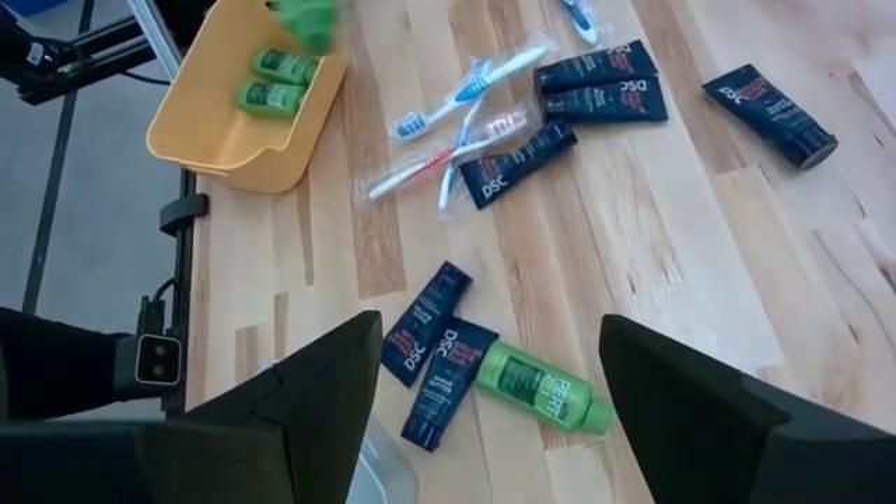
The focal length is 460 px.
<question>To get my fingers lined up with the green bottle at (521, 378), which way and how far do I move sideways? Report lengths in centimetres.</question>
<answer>right: 4 centimetres</answer>
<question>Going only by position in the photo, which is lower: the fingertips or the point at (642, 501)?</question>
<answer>the point at (642, 501)</answer>
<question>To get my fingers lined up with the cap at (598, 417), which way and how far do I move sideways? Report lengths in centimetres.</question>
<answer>right: 9 centimetres</answer>
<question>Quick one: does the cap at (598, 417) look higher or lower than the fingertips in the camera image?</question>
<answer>lower</answer>
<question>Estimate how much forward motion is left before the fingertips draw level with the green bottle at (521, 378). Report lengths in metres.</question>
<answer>0.18 metres</answer>
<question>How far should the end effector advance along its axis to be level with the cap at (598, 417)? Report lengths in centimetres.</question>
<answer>15 centimetres</answer>
